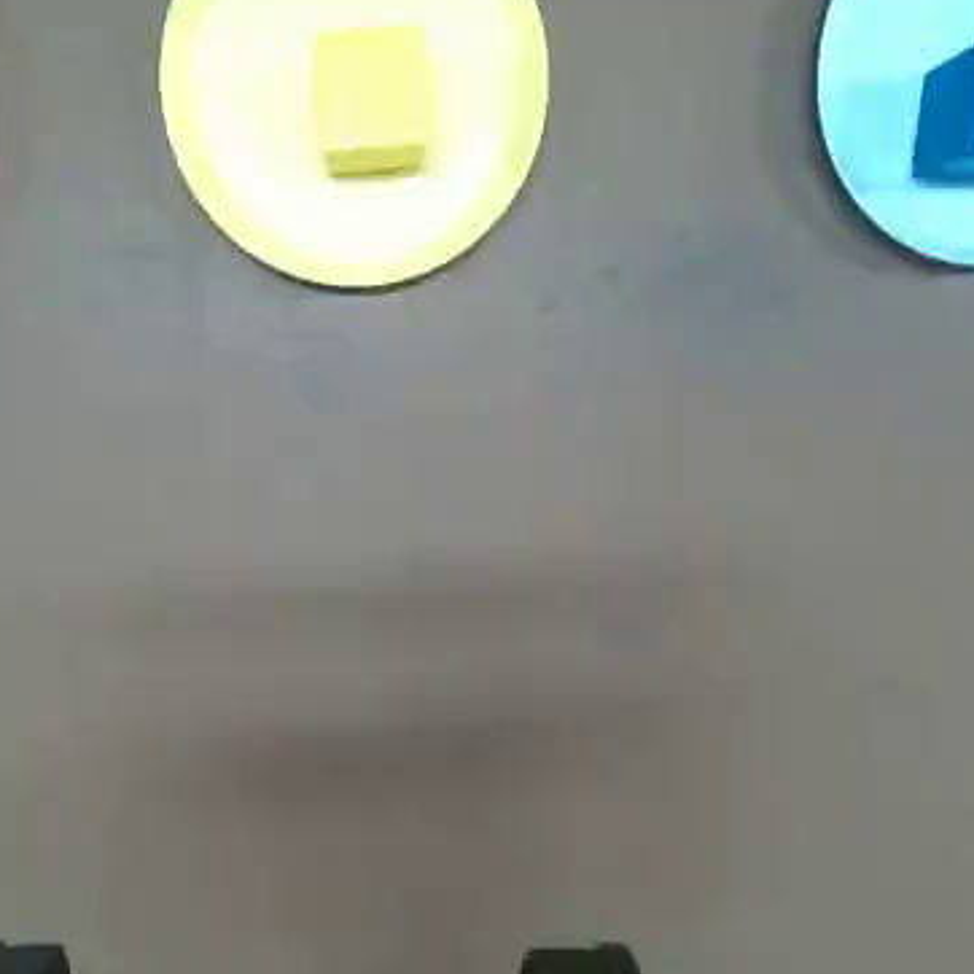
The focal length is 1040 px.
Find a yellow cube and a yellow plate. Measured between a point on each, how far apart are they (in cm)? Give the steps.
Yellow cube: at (369, 71), depth ~ 45.3 cm
Yellow plate: at (238, 39), depth ~ 49.8 cm
Gap in the image plane ~ 7.5 cm
Depth gap = 49.8 - 45.3 = 4.5 cm
Total distance = sqrt(gap in the image plane**2 + depth gap**2) = sqrt(7.5**2 + 4.5**2) = 8.7 cm
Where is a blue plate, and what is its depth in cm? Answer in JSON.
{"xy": [889, 36], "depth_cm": 50.2}
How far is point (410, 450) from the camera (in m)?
0.548
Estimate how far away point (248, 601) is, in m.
0.565
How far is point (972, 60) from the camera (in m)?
0.471
